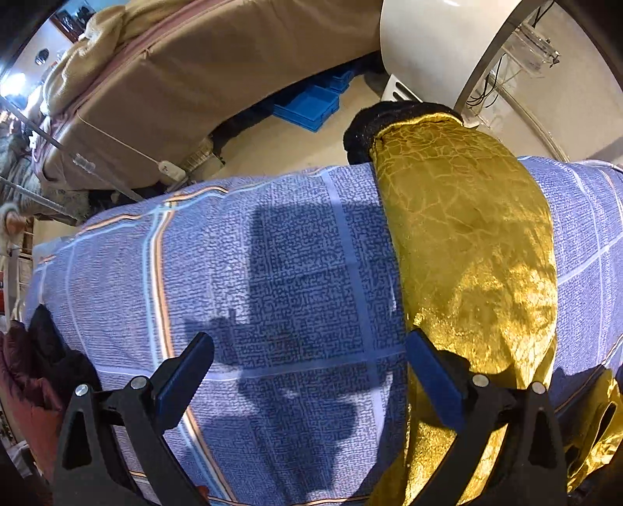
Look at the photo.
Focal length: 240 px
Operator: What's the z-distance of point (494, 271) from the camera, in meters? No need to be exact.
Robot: 0.09
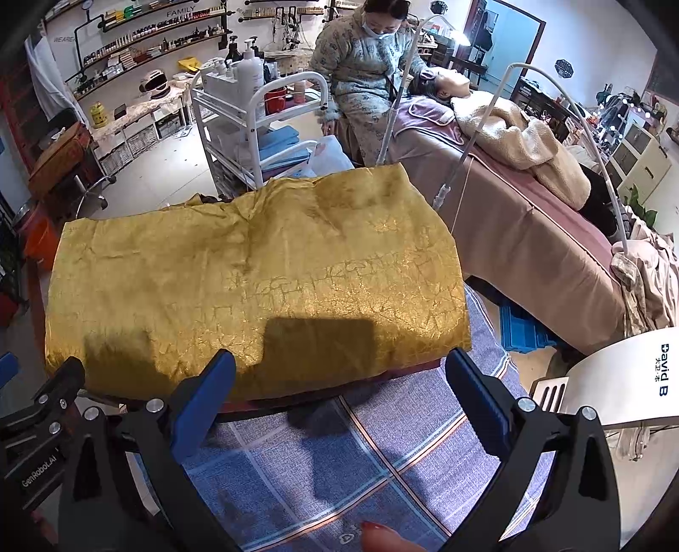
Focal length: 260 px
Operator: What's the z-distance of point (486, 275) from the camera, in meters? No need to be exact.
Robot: 1.04
